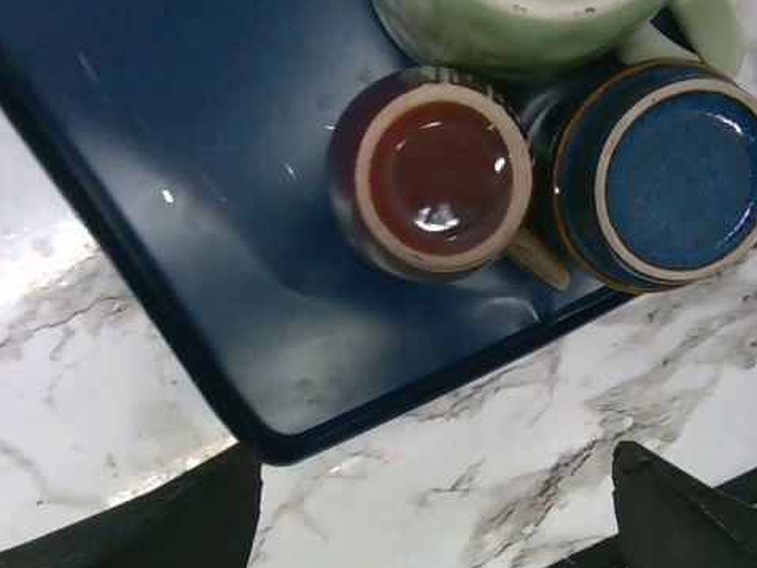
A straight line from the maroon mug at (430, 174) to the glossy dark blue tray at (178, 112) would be 11.9 cm long.
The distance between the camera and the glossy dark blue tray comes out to 21.1 cm.
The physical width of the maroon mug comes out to 5.1 cm.
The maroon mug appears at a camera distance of 14.4 cm.
